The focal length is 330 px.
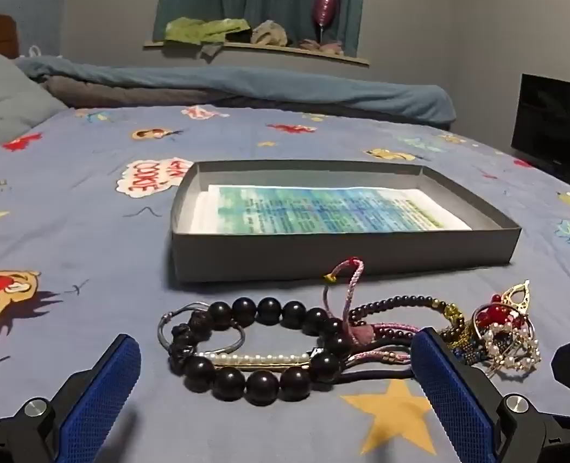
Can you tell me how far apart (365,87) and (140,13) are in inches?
66.57

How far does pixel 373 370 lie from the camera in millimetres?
150

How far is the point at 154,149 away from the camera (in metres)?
0.53

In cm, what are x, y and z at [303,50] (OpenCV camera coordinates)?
(13.8, -131.0, 217.5)

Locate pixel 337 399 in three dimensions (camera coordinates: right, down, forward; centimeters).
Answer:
(2.4, 7.6, 13.7)

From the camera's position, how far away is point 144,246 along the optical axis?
0.25 meters

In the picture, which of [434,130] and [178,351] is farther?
[434,130]

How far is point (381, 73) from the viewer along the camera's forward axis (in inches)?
90.03

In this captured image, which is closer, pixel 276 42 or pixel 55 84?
pixel 55 84

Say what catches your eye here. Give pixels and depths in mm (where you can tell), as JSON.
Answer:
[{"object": "black bead bracelet", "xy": [259, 350]}, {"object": "bedsheet", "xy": [4, 264], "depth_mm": 199}, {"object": "purple bead strand", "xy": [390, 304]}, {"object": "pink cord", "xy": [343, 291]}]

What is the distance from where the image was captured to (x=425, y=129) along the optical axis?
1105 millimetres

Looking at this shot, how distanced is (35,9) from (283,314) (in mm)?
2268

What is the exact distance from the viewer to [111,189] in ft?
1.15

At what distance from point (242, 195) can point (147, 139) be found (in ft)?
1.20

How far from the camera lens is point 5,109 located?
1.988 feet

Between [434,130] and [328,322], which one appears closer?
[328,322]

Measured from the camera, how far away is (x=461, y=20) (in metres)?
1.97

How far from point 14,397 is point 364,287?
0.715 ft
